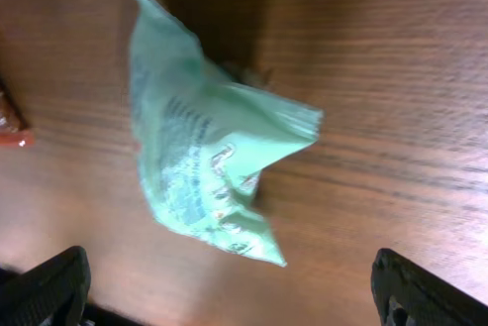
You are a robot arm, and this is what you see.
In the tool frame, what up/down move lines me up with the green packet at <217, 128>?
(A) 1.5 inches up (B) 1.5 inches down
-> A
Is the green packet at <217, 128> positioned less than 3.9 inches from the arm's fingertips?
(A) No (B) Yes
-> B
